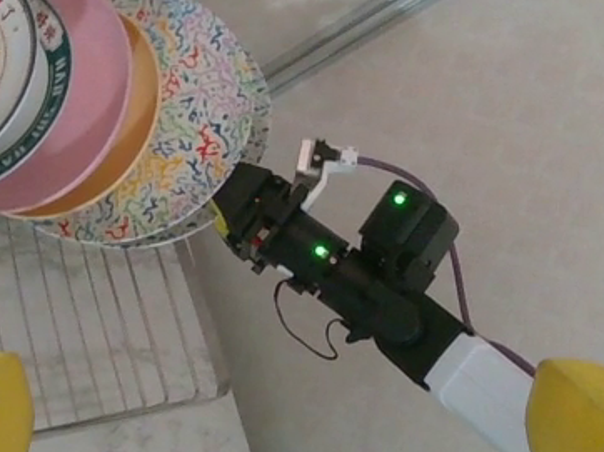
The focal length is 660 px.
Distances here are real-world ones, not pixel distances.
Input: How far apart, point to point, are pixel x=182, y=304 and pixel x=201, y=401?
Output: 118 millimeters
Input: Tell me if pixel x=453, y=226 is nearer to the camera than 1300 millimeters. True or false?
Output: true
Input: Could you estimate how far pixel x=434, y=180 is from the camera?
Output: 794 millimeters
